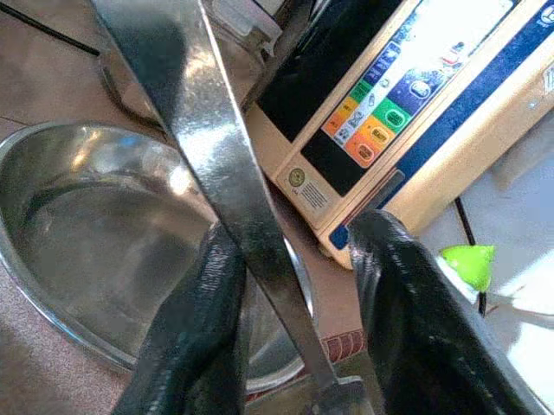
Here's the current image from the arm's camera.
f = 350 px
**Of point 398,291 and point 384,47, which lies nearer to the camera?**
point 398,291

**What distance separates point 527,221 from the camera? I need it in centimetres. Round it. Digits only.**
37

**Tell me the distance from the viewpoint to point 178,294. I need it in centimetres. Round it. Digits only.**
7

